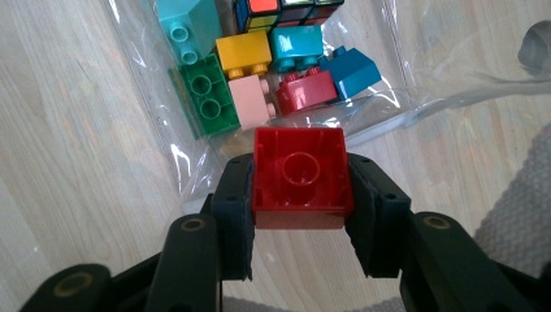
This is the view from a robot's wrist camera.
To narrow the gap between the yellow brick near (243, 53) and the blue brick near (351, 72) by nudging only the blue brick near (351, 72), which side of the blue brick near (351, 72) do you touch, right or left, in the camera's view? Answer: right
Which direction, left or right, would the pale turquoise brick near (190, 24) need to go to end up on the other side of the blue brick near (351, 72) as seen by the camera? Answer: right
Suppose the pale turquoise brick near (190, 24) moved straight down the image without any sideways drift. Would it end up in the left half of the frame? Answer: yes
